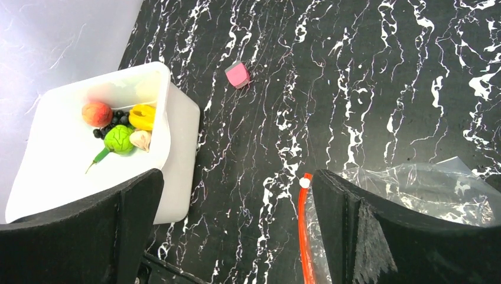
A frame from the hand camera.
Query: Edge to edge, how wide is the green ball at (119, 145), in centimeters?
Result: 5.7 cm
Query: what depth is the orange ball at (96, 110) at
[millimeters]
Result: 603 mm
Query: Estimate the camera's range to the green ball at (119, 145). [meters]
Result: 0.599 m
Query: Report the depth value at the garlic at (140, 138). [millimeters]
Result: 587 mm
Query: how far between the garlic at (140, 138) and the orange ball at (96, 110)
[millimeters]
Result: 131 mm
